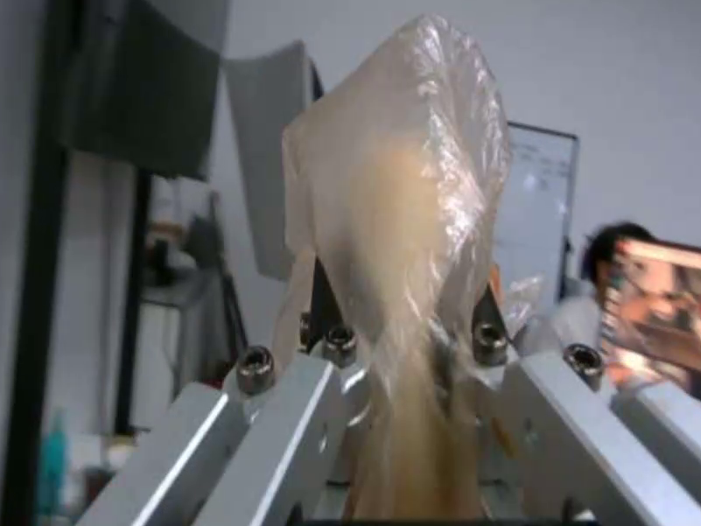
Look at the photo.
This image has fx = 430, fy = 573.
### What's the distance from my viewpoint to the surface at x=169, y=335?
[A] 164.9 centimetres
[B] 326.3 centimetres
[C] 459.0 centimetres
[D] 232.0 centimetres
[A] 164.9 centimetres

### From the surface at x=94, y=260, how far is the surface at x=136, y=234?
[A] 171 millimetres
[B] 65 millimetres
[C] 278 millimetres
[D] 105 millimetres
[A] 171 millimetres

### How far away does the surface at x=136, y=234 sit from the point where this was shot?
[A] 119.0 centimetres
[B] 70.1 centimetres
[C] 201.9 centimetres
[A] 119.0 centimetres

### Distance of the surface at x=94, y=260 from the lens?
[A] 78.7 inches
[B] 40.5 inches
[B] 40.5 inches

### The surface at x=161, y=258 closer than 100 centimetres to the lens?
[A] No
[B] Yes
[A] No

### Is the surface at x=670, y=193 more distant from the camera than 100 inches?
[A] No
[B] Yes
[B] Yes

